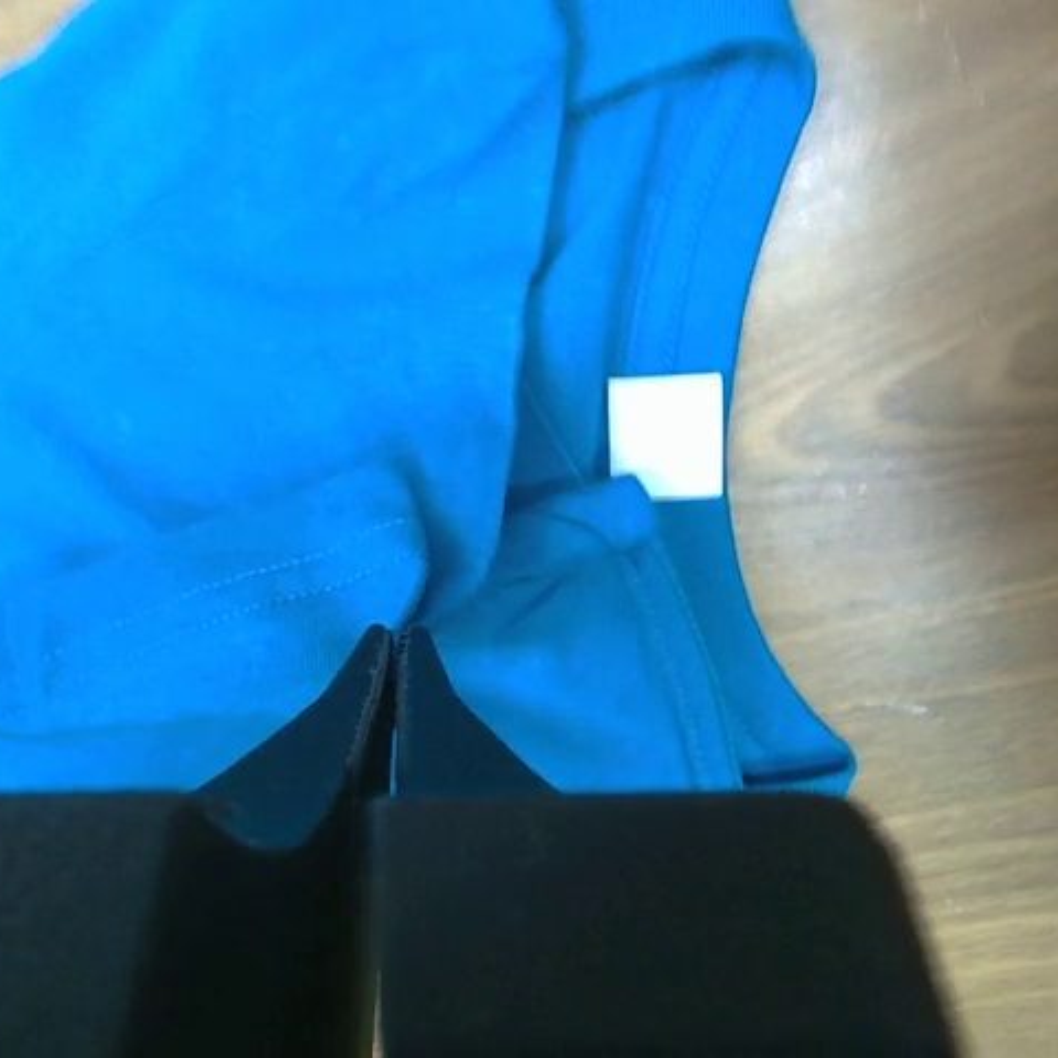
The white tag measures 0.02 m across.
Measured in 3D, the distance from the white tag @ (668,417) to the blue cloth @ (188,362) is 0.11 m.
